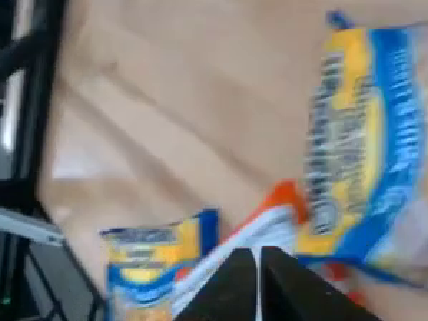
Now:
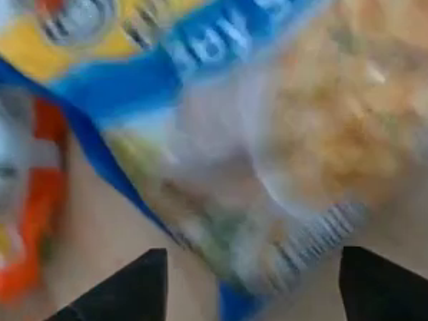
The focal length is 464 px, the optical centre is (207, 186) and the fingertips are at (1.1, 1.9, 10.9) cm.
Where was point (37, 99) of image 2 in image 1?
[328, 264]
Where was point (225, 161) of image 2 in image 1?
out of view
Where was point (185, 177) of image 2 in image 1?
[419, 260]
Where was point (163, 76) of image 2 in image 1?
[380, 222]
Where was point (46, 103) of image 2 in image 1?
[333, 264]
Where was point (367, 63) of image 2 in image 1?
out of view
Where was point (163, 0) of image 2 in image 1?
[358, 189]
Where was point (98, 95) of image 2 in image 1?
[357, 246]
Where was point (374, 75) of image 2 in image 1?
out of view
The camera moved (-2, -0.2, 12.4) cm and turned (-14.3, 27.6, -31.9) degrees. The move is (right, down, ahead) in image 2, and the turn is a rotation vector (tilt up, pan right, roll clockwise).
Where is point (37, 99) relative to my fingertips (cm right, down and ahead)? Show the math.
Same point in image 1: (328, 264)
Lens distortion: small
Without the rotation = (328, 264) rotated by (14.3, -27.6, 31.9) degrees = (83, 141)
Disparity in x = 83 - 37 = 46 px
Pixels from centre = 83 - 207 = -124 px
Depth = (focal length × move right - pixels from centre × move ahead) / disparity = (464 × (-2) - (-124) × 12.4) / 46 = (-928 - (-1537.6)) / 46 = 609.6 / 46 = 13.3 cm
Right of the camera = (x - centre x) × depth / focal length = (37 - 207) × 13.3 / 464 = -4.9 cm
Down from the camera = (y - centre y) × depth / focal length = (99 - 186) × 13.3 / 464 = -2.5 cm
Offset = (right, down, depth) - fingertips = (-4.9, -2.5, 13.3) - (1.1, 1.9, 10.9) = (-6.0, -4.4, 2.4) cm
Between the fingers? no
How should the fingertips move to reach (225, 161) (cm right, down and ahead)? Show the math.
Same point in image 1: out of view, so can't triangulate
Depth by eye ≈ 10.0 cm
Right of the camera = (x - centre x) × depth / focal length = (225 - 207) × 10.0 / 464 = 0.4 cm
Down from the camera = (y - centre y) × depth / focal length = (161 - 186) × 10.0 / 464 = -0.5 cm
Offset = (right, down, depth) - fingertips = (0.4, -0.5, 10.0) - (1.1, 1.9, 10.9) = (-0.7, -2.4, -0.9) cm
Between the fingers? no
